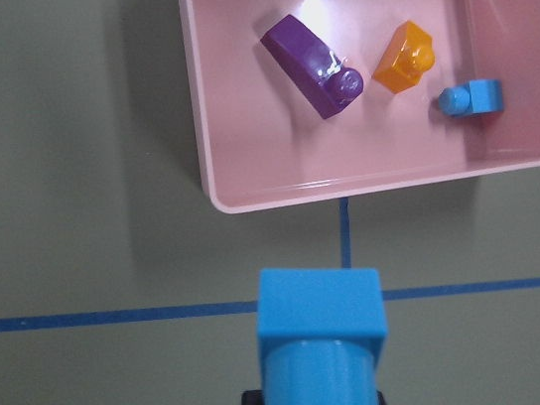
<question>Tell me the width of the purple block near <330, 84> in the real world. I need it in cm.</question>
<answer>4.3 centimeters</answer>
